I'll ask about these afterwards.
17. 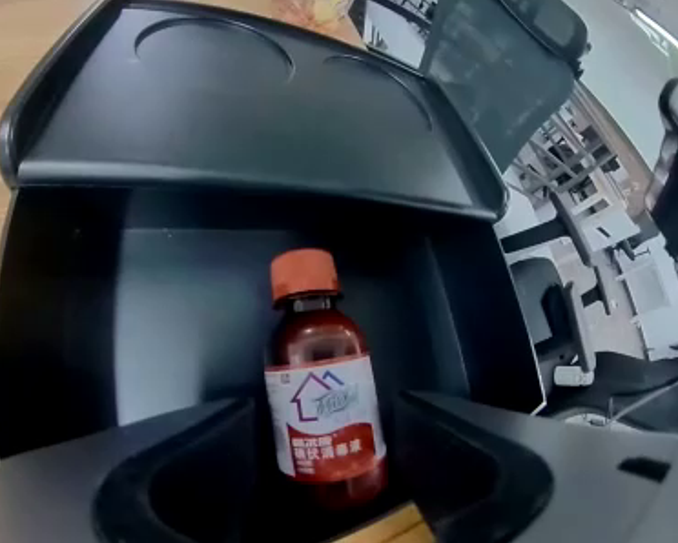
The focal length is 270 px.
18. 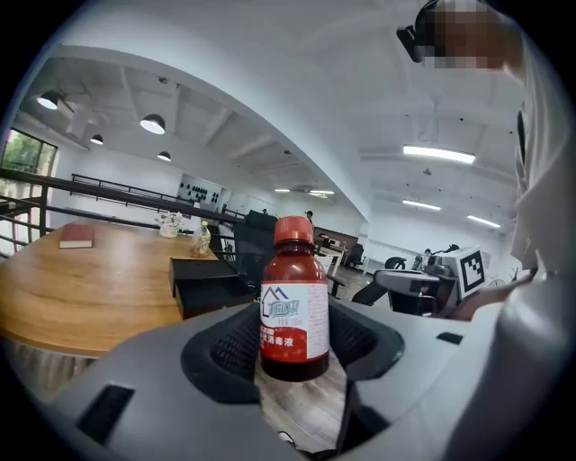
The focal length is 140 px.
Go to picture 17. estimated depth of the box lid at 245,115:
10.0 cm
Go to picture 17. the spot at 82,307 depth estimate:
9.1 cm
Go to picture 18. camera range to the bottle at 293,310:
7.8 cm
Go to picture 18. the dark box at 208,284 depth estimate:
42.3 cm
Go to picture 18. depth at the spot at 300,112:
163.2 cm
